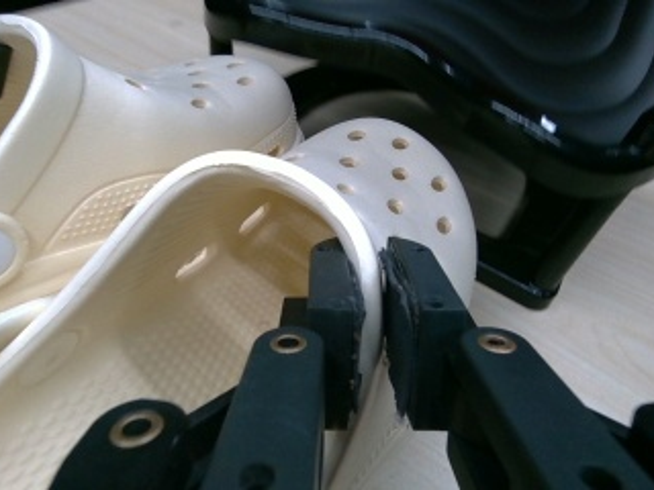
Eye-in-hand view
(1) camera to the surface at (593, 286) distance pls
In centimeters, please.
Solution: 28.1
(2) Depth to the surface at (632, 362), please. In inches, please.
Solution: 9.7
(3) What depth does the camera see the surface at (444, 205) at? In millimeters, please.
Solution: 171
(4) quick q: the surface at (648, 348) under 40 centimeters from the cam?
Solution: yes
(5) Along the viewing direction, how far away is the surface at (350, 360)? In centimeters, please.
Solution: 8.0
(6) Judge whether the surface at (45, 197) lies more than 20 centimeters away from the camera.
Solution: no
